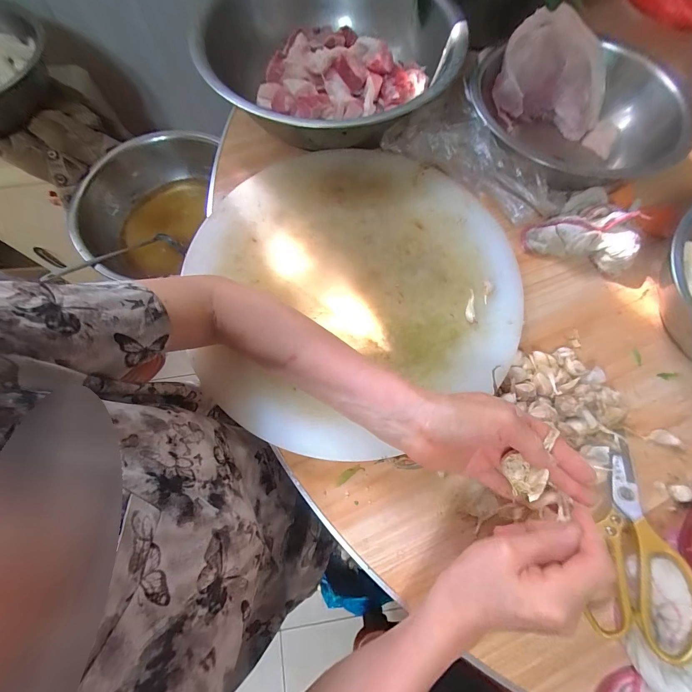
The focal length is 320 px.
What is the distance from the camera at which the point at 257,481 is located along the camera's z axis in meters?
0.374

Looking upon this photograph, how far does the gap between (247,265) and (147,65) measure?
0.807m

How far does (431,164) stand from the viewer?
442 millimetres

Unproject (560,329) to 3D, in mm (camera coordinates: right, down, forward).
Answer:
(275, -22, 410)

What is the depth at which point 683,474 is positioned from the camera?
0.359m

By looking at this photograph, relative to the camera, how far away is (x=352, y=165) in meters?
0.450

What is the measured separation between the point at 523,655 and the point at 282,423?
32.9 centimetres

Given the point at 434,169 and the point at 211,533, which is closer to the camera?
the point at 211,533

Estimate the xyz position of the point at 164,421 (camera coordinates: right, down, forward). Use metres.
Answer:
(-0.152, 0.063, 0.267)

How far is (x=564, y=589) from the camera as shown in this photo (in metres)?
0.218

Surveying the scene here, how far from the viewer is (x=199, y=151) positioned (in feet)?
2.314

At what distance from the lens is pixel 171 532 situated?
0.227m

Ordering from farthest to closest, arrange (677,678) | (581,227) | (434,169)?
(434,169) → (581,227) → (677,678)

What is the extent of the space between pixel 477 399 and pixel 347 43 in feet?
1.744

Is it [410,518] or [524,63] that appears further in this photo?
[524,63]

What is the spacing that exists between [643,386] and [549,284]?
165mm

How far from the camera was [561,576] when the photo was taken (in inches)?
8.82

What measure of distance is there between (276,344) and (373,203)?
0.823ft

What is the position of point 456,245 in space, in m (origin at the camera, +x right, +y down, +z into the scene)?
(0.141, -0.129, 0.409)

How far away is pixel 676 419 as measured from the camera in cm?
37.7

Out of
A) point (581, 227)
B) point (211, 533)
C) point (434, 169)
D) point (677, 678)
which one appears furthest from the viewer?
point (434, 169)

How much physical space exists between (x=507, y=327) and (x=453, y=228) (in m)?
0.146
